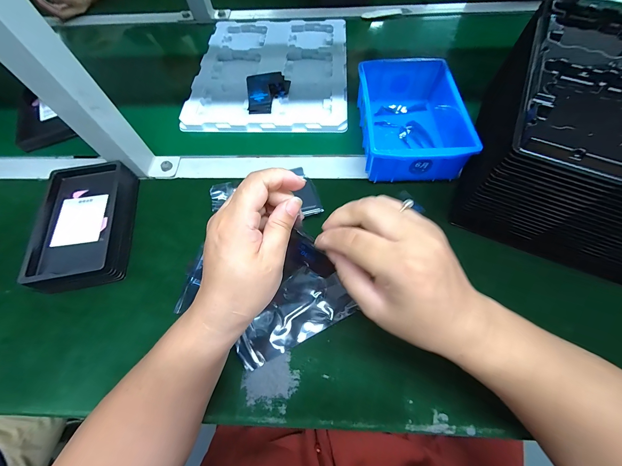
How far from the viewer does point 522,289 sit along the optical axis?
0.359 meters

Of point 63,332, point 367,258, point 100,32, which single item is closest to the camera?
point 367,258

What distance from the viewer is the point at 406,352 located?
0.868 ft

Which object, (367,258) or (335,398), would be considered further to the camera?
(335,398)

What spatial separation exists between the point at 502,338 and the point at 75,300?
431mm

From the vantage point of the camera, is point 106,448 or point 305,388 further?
point 305,388

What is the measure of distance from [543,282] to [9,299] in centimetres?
67.9

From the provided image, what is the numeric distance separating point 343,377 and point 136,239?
0.313 metres

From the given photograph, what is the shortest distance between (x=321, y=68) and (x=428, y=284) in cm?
48.9

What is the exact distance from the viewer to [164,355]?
18.9 cm

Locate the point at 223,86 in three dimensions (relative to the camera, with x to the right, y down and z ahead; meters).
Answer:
(-0.163, -0.274, 0.488)

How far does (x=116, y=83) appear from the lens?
1.594 ft

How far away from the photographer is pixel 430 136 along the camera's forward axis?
0.391 metres

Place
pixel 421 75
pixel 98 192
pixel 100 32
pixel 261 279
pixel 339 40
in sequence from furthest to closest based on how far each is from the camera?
pixel 100 32, pixel 339 40, pixel 421 75, pixel 98 192, pixel 261 279

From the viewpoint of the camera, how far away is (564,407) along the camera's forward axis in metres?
0.166

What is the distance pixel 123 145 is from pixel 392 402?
43.9 centimetres

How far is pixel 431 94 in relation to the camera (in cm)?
43.9

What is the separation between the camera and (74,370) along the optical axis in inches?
11.16

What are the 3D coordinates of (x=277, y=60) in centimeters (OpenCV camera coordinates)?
(-6.5, -33.7, 51.0)

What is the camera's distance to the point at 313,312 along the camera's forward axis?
0.958 feet

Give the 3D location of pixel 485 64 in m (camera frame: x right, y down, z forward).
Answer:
(0.327, -0.315, 0.488)

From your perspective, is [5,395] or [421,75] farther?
[421,75]
